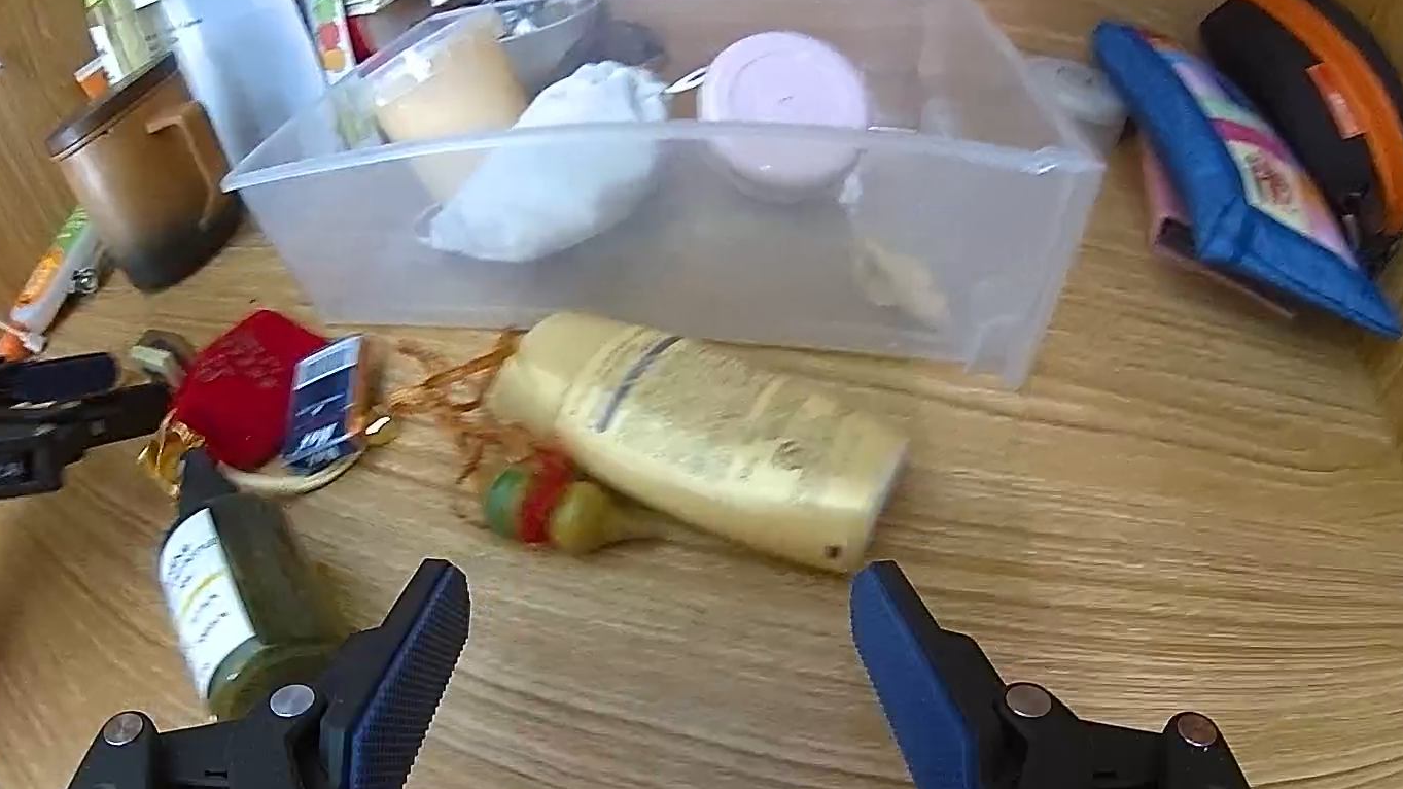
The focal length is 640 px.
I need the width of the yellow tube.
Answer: 4.2 centimeters
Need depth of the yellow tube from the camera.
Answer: 13.7 centimeters
